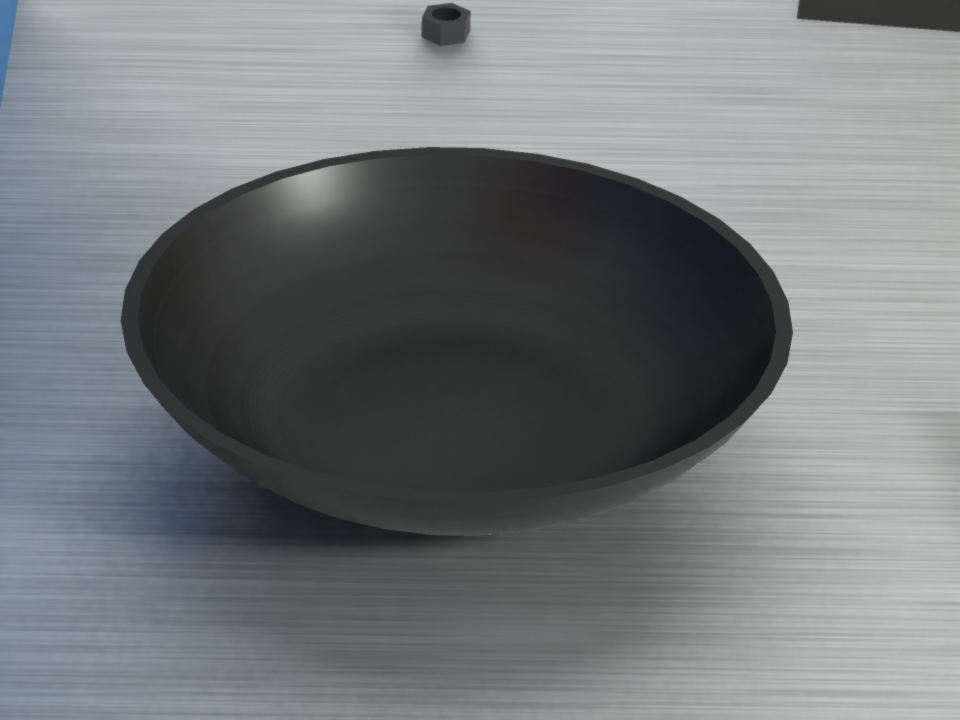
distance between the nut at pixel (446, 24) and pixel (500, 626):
21 centimetres.
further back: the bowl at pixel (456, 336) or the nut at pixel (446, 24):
The nut.
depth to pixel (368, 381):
67 centimetres.
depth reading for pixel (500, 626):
61 centimetres.
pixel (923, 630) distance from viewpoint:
61 centimetres.
